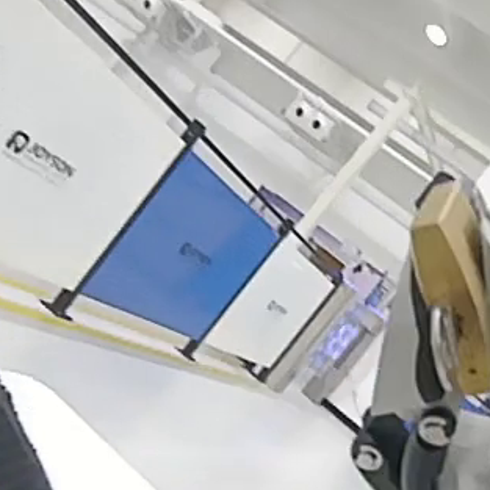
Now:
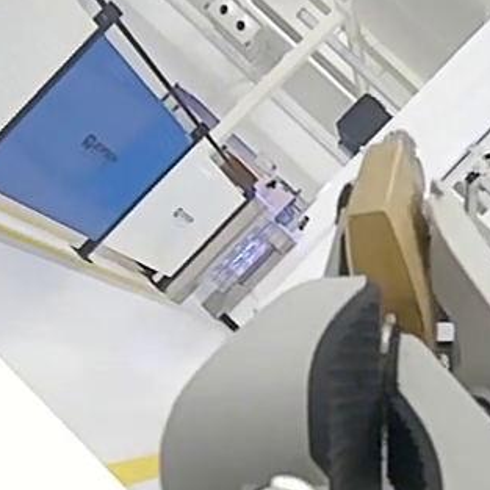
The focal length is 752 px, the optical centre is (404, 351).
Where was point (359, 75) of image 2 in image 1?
[432, 155]
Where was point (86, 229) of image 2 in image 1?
[189, 330]
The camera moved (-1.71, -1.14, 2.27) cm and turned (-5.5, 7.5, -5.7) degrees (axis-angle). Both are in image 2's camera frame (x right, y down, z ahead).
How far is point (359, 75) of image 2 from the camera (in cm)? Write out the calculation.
In image 1: (432, 155)
Lens distortion: small
Corrected for the turn = (432, 155) rotated by (5.5, -7.5, 5.7) degrees = (356, 74)
Shift in x = 356 - 359 = -3 px, too small to triangulate
Estimated depth ~ 722.8 cm
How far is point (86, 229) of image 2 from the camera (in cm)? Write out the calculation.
In image 1: (189, 330)
Lens distortion: small
Corrected for the turn = (189, 330) rotated by (5.5, -7.5, 5.7) degrees = (82, 227)
Shift in x = 82 - 86 = -4 px, too small to triangulate
Estimated depth ~ 471.3 cm
